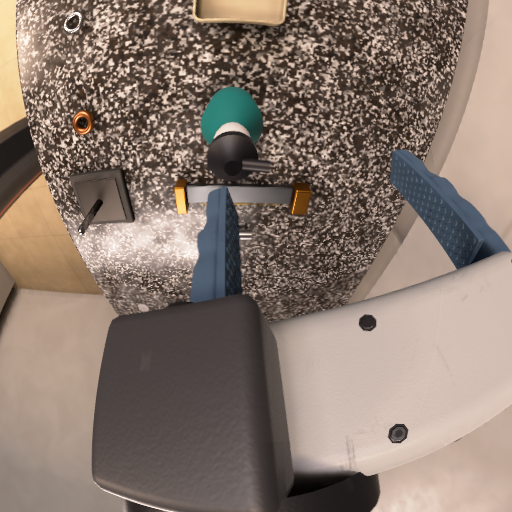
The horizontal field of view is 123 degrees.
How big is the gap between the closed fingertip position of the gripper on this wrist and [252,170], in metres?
0.021

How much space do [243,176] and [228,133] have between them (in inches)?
1.16

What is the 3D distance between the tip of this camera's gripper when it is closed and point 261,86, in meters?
0.210

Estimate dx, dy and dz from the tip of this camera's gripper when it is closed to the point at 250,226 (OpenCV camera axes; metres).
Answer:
(0.003, -0.019, 0.276)

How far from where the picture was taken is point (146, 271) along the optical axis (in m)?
0.468

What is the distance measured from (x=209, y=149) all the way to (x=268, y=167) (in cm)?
3.8

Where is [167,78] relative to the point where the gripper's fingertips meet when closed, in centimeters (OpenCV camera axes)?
(-9.6, -18.6, 8.7)

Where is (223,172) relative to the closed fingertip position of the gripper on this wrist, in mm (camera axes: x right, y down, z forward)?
(-7, -20, 6)

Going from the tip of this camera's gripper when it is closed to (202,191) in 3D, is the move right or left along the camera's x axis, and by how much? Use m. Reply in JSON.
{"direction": "left", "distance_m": 0.067}

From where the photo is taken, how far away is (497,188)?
0.712 feet

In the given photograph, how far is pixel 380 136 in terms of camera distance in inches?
11.64

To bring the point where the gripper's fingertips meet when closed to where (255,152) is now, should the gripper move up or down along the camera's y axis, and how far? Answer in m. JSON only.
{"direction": "up", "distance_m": 0.031}

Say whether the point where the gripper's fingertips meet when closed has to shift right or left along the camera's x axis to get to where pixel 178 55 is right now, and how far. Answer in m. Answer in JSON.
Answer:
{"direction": "left", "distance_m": 0.079}

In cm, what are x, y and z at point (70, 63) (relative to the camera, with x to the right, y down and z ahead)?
(-24.2, -25.1, 16.7)

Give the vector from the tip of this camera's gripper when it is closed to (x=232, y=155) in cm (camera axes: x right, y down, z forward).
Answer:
(-0.1, -2.6, -0.6)

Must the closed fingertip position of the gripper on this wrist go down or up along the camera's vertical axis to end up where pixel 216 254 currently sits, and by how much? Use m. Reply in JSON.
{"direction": "down", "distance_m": 0.031}

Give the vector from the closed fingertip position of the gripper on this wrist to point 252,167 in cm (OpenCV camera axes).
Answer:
(1.0, -2.0, -0.2)

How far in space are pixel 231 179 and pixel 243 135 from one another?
0.098 feet

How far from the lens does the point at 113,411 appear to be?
0.028 metres

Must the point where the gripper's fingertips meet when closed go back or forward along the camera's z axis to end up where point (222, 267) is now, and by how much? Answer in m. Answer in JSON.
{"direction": "back", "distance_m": 0.046}
